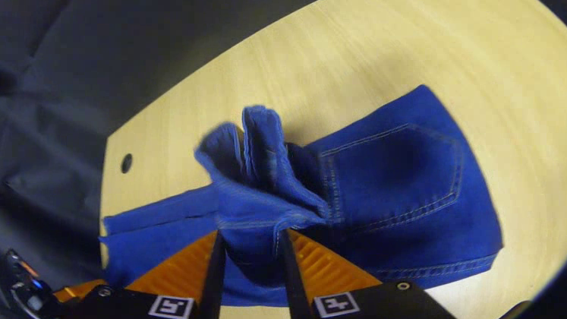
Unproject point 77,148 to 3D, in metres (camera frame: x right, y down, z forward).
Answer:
(-0.592, -0.017, 0.518)

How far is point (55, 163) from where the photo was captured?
497 mm

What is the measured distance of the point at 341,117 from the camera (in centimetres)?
29.6

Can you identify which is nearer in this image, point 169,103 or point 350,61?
point 350,61

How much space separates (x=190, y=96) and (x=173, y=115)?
6.0cm

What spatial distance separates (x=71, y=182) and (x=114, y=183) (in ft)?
0.900

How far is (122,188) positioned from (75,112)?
0.802 feet

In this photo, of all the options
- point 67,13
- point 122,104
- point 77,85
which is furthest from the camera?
point 122,104

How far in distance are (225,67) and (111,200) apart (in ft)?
1.512

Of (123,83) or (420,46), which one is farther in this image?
(123,83)

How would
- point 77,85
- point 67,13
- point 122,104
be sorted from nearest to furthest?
point 67,13 → point 77,85 → point 122,104

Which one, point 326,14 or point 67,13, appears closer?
point 67,13

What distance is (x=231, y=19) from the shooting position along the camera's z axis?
33.4 cm

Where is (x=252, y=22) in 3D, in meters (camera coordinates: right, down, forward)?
(-0.047, -0.272, 0.361)

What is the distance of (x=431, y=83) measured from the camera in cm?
24.9

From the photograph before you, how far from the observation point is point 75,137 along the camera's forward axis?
19.23 inches

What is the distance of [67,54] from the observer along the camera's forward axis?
247mm

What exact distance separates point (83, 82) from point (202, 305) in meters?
0.495

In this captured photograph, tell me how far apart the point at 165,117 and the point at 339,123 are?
36.8 centimetres

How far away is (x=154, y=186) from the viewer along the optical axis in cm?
42.5

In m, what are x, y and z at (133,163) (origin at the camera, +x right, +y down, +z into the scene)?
(-0.344, 0.020, 0.483)

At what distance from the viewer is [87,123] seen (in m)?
0.468

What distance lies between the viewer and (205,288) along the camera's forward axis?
0.084m
